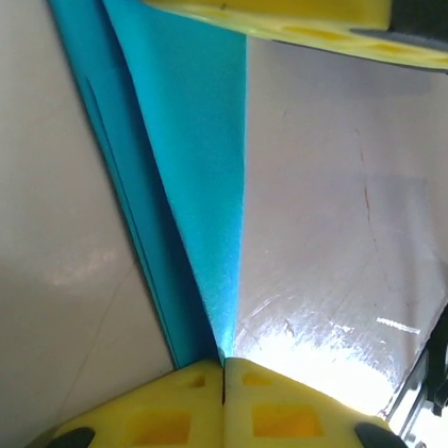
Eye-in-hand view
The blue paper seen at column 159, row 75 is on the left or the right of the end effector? Left
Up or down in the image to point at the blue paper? Up
